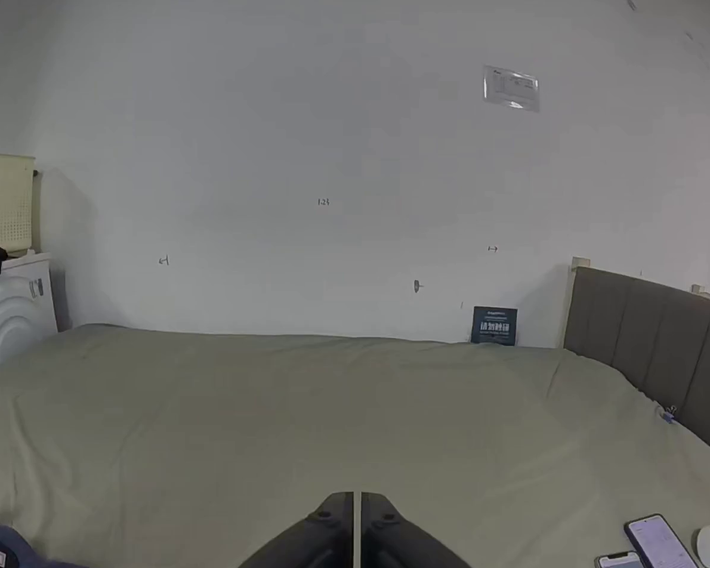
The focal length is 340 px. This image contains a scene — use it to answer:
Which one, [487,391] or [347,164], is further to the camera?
[347,164]

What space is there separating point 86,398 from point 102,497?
370mm

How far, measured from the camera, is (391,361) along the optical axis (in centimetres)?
91.3

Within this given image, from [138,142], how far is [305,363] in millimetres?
1156

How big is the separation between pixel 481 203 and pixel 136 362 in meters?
1.228

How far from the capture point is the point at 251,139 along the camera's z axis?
1.155 m

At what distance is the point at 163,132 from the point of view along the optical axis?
45.62 inches

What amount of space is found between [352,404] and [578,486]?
453 millimetres

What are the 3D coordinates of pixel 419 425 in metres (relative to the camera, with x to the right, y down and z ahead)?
(0.121, 0.258, 0.579)

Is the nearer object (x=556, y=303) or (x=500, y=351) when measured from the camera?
(x=500, y=351)

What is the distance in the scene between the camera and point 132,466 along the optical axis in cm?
39.9

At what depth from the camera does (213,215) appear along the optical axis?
46.97 inches

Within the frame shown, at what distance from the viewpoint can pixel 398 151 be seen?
1.142 metres

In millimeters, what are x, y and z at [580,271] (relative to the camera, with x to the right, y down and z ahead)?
(801, -79, 1047)

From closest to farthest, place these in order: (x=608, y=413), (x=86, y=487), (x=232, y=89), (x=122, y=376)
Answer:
(x=86, y=487)
(x=608, y=413)
(x=122, y=376)
(x=232, y=89)

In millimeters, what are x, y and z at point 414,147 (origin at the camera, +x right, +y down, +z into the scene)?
(203, -489, 1138)

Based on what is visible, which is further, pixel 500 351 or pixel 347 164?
pixel 347 164

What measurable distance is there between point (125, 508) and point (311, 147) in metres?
1.151

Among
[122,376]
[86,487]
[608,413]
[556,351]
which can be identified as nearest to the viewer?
[86,487]

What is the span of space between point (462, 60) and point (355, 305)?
1.024 metres

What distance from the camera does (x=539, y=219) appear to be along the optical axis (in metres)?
1.145

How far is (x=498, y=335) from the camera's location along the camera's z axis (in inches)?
47.26

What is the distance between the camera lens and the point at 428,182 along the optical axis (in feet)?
3.778
